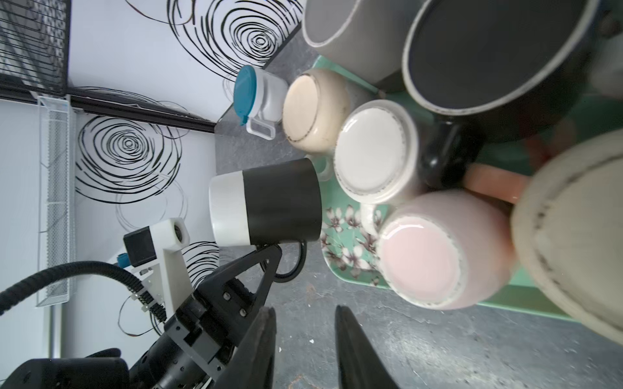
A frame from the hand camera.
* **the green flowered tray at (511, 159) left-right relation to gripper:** right
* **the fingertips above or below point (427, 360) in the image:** above
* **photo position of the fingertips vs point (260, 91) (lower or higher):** lower
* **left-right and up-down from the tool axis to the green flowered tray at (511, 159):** right by 167 mm; up by 32 mm
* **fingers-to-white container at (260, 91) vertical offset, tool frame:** up by 66 mm
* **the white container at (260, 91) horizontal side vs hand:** left
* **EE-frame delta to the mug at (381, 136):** right by 63 mm; up by 48 mm; forward by 110 mm
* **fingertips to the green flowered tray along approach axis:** 103 mm
